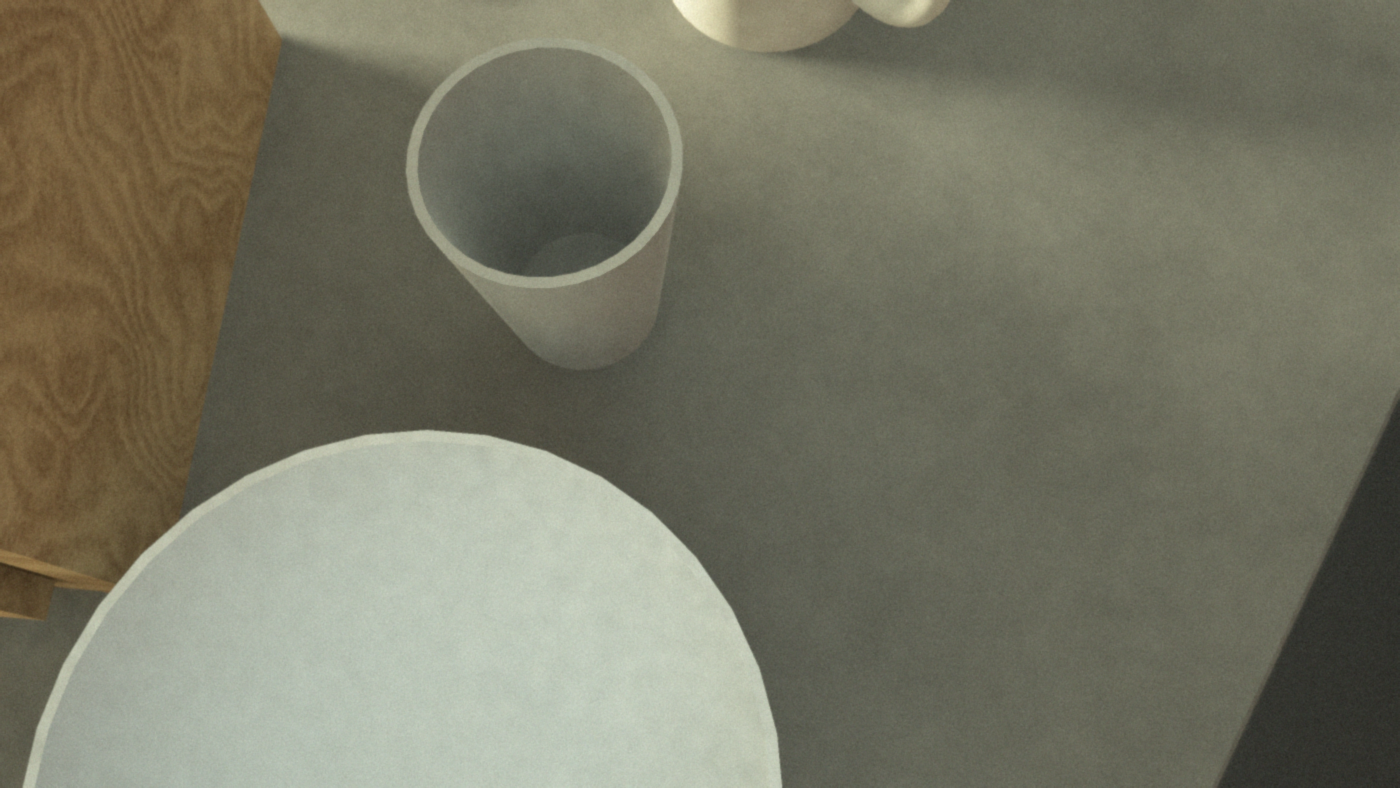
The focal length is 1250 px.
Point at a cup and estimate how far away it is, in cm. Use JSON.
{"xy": [553, 192], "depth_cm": 40.4}
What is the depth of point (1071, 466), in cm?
40.8
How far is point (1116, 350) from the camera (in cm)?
41.9
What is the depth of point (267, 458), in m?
0.413
